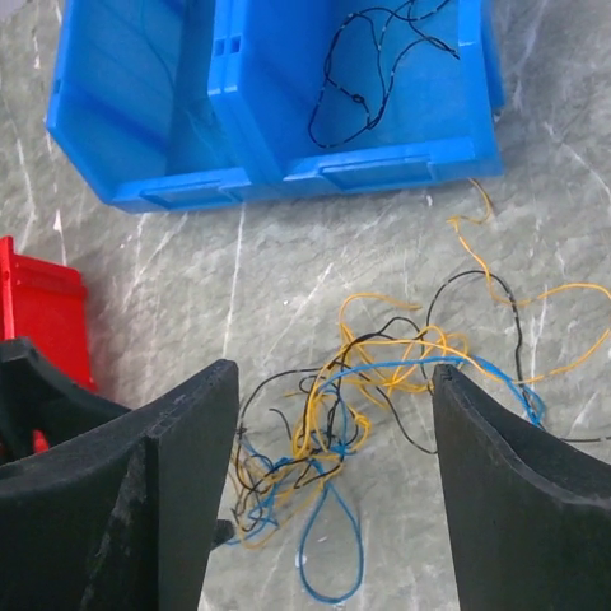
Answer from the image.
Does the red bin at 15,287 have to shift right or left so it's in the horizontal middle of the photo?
right
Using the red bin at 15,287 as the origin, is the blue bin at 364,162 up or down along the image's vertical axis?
up
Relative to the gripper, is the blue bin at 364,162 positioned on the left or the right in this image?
right
